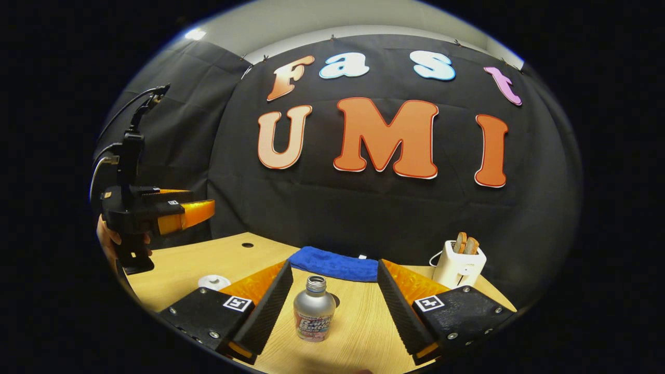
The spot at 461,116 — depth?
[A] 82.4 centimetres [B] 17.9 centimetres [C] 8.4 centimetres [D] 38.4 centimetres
[D] 38.4 centimetres
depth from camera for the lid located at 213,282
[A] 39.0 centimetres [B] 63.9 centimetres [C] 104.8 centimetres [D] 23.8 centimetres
[D] 23.8 centimetres
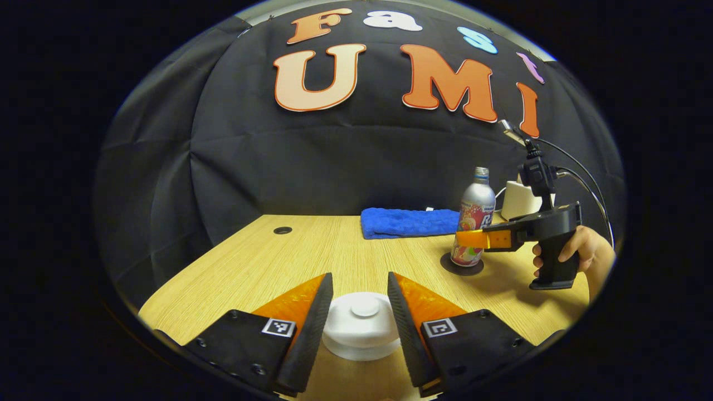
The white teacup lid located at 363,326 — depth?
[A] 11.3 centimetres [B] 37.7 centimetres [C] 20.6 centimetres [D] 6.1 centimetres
[A] 11.3 centimetres
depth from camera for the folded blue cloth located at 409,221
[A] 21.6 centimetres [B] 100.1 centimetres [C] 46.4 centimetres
[C] 46.4 centimetres
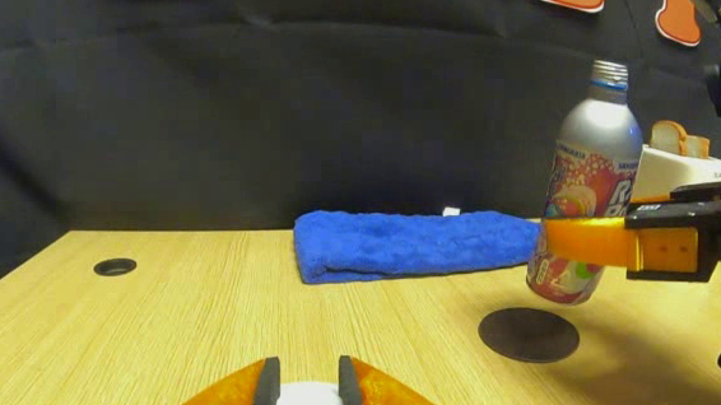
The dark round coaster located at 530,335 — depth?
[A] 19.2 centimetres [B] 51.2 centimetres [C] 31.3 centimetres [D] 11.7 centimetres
[C] 31.3 centimetres
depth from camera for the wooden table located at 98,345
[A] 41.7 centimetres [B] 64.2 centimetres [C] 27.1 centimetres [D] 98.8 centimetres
[C] 27.1 centimetres
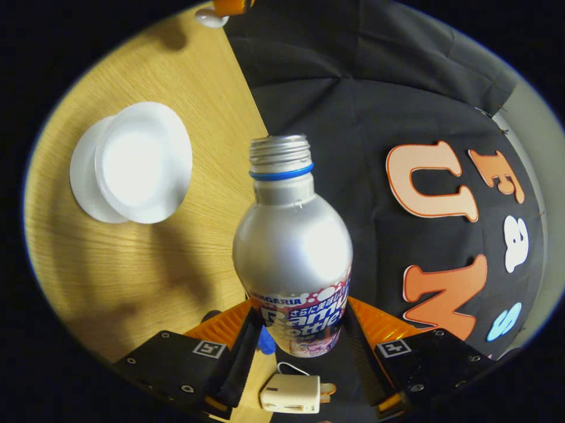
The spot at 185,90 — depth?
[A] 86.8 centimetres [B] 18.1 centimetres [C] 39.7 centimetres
[B] 18.1 centimetres
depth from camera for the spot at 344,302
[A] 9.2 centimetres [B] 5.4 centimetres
[A] 9.2 centimetres
